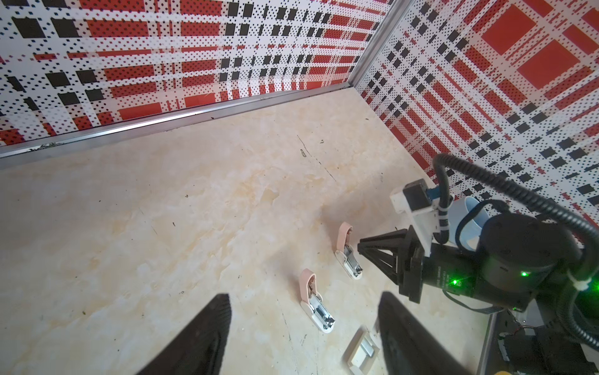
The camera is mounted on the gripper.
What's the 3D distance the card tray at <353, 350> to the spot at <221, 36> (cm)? ~57.1 centimetres
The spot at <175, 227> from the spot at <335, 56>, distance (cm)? ~61.9 centimetres
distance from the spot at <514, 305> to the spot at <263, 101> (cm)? ~57.5 centimetres
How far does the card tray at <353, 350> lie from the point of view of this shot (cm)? ~35.0 centimetres
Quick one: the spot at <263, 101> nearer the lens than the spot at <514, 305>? No
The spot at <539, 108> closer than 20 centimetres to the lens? No
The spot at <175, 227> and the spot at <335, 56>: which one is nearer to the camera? The spot at <175, 227>
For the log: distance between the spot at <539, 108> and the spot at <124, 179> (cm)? ~89.0 centimetres
